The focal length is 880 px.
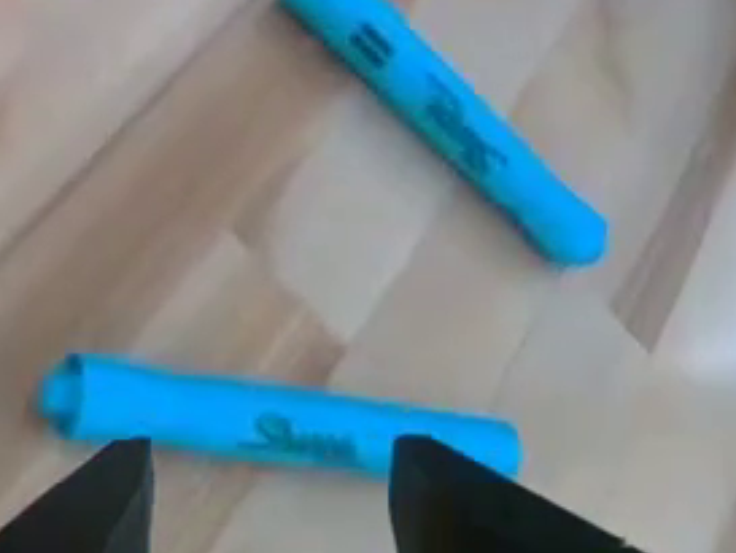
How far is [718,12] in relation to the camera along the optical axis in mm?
379

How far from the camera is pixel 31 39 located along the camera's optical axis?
0.196 metres

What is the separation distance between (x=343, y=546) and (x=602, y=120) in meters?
0.178

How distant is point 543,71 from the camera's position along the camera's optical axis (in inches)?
11.99

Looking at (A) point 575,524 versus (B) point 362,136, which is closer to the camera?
(A) point 575,524

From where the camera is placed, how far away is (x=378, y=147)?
0.827 feet

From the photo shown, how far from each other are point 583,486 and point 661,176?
120 mm

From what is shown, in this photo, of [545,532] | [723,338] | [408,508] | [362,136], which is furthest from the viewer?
[723,338]

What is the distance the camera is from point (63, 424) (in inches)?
6.68

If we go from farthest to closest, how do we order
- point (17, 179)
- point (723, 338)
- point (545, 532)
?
point (723, 338) > point (17, 179) > point (545, 532)

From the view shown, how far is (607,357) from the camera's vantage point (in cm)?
28.4

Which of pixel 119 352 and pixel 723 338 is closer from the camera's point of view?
pixel 119 352

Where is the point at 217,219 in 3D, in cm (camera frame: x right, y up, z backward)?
(-3.8, 1.4, -21.3)

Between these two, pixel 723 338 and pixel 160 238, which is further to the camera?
pixel 723 338

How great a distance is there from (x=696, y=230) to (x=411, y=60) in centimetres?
13.7

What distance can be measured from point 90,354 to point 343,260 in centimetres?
7.6

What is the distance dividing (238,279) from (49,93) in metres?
0.063

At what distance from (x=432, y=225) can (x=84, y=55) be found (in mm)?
107

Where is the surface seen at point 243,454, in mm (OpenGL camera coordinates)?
(-27, -39, -188)

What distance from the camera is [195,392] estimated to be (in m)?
0.181

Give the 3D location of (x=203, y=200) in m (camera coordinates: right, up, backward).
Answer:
(-0.041, 0.018, -0.212)

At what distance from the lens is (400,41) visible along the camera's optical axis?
0.245 meters

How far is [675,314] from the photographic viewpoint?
0.309 meters
